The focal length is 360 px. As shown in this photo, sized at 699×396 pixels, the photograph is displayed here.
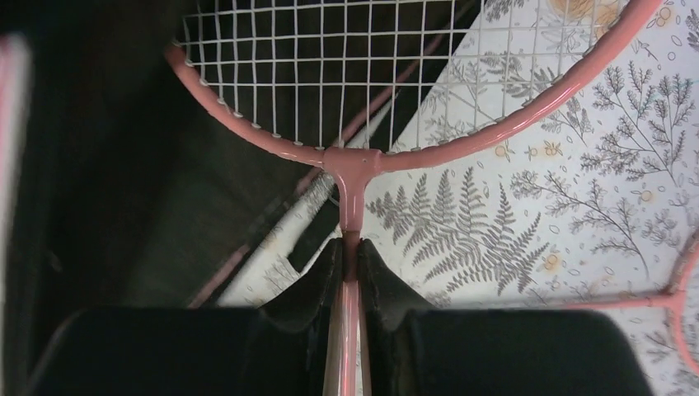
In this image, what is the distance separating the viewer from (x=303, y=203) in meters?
0.282

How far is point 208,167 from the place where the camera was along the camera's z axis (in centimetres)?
27.1

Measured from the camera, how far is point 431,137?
277mm

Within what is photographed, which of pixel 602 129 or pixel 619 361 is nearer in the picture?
pixel 619 361

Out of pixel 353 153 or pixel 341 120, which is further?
pixel 341 120

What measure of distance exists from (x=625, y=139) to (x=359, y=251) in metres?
0.280

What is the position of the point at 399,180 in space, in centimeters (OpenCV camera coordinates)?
(3.7, -1.7, 28.2)

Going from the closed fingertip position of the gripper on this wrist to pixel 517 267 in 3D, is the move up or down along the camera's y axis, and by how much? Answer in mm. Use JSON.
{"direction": "down", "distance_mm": 38}

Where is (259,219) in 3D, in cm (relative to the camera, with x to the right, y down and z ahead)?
(-7.4, 1.4, 28.2)

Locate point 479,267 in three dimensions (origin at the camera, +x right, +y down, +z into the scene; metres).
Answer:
(0.107, 0.055, 0.301)

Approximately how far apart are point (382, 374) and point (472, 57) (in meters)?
0.268

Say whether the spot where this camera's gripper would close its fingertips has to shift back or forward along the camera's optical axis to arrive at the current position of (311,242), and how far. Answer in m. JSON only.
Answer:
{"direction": "forward", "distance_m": 0.139}

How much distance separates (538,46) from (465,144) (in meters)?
0.208

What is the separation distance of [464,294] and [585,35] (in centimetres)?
22.5

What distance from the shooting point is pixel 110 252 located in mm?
278

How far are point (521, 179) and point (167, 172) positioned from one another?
0.278 meters

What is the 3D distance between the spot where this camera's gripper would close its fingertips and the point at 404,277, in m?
0.162

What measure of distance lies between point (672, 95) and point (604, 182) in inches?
3.31

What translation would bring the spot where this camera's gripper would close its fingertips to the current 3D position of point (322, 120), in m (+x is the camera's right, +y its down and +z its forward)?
(-0.022, -0.080, 0.119)

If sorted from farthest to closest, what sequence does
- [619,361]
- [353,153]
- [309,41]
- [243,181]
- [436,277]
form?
1. [436,277]
2. [243,181]
3. [309,41]
4. [353,153]
5. [619,361]

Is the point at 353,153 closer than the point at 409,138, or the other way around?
the point at 353,153

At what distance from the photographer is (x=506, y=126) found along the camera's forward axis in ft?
0.367

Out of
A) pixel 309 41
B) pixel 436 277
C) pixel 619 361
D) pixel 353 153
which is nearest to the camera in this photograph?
pixel 619 361

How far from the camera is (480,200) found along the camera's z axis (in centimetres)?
29.0

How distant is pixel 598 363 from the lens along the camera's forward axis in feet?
0.101

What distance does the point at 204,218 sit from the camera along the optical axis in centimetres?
28.0

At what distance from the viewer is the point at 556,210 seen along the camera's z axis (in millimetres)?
295
